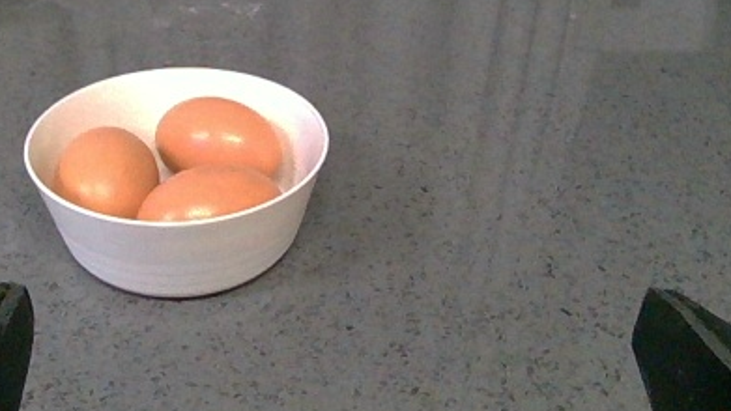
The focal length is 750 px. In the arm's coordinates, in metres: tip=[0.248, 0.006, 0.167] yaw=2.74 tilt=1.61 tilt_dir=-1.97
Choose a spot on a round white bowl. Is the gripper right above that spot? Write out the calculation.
Round white bowl: pixel (176, 245)
Going straight down, the gripper lands: below the picture
Error right in the picture ≈ -0.039 m
Error up in the picture ≈ 0.130 m
Picture right, in the arm's axes = (cos(yaw), sin(yaw)) = (cos(2.74), sin(2.74)) = (-0.920, 0.391)
Picture up, in the arm's axes = (-sin(yaw), cos(yaw)) = (-0.391, -0.920)
Move = error right × picture right + error up × picture up = -0.039 × (-0.920, 0.391) + 0.130 × (-0.391, -0.920) = (-0.015, -0.135) m
Target = tip + move = (0.248, 0.006) + (-0.015, -0.135) = (0.233, -0.129) m
Length of the move = √((-0.015)² + (-0.135)²) = 0.136 m
Lined up (within 0.02 m)? 0.136 ≥ 0.02, so no
